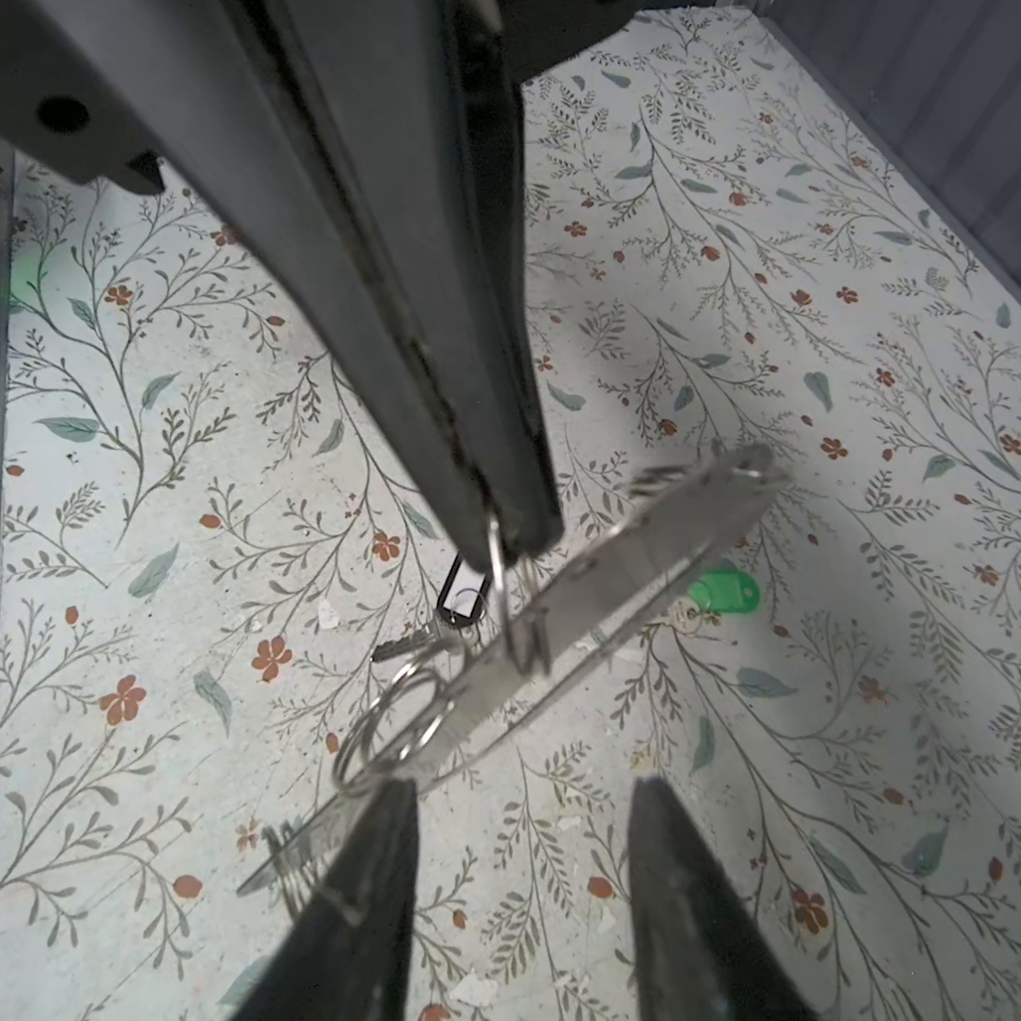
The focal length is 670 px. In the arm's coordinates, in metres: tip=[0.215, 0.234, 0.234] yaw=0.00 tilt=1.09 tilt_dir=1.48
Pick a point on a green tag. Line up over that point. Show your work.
Green tag: at (722, 592)
Going straight down, the gripper lands at: (434, 900)
Offset right in the image ≈ 0.147 m
Offset up in the image ≈ 0.131 m
Image right, in the arm's axes = (cos(yaw), sin(yaw)) = (cos(0.00), sin(0.00)) = (1.000, 0.000)
Image up, in the arm's axes = (-sin(yaw), cos(yaw)) = (0.000, 1.000)
Move = offset right · image right + offset up · image up = 0.147 · (1.000, 0.000) + 0.131 · (0.000, 1.000) = (0.147, 0.131) m
New position = tip + move = (0.215, 0.234) + (0.147, 0.131) = (0.362, 0.365) m
Distance to move = √(0.147² + 0.131²) = 0.197 m
Lined up already (within 0.02 m)? 0.197 ≥ 0.02, so no
